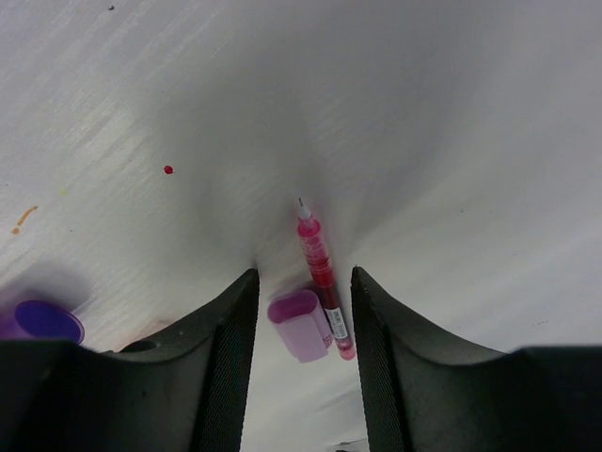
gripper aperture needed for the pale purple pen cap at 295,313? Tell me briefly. Approximately 0.8 inches.
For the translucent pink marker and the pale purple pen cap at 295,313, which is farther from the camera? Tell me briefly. The pale purple pen cap is more distant.
